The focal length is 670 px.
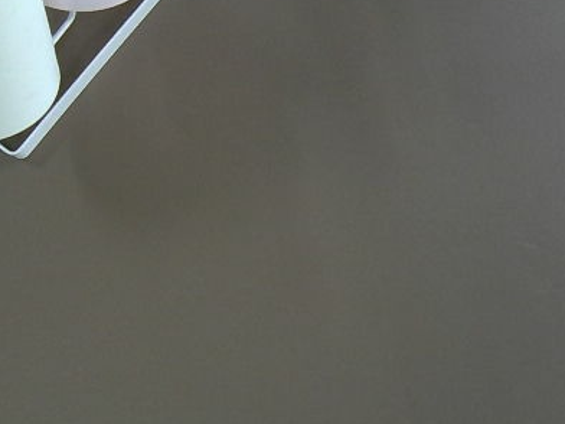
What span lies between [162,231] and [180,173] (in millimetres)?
34

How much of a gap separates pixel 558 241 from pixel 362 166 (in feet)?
0.405

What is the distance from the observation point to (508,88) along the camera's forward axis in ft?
1.302

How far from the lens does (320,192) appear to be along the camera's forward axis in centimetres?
38.6

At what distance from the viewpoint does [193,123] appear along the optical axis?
386 millimetres

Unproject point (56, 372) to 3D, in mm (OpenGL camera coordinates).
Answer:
(-123, -88, -370)

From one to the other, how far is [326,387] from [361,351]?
0.028 metres

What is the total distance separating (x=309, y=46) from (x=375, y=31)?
0.041 metres

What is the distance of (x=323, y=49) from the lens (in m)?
0.394

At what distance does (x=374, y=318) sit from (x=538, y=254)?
0.104m

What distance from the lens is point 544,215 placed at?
1.282 ft

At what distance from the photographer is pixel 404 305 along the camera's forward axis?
15.05 inches

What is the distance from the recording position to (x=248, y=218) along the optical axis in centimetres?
38.3

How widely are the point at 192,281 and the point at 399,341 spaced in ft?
0.400

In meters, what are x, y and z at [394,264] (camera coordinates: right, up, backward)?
(0.064, -0.030, -0.384)

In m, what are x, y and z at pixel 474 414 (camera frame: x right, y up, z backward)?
(0.109, -0.115, -0.379)

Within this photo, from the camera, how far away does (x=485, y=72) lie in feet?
1.303

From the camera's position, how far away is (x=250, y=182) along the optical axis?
15.14 inches
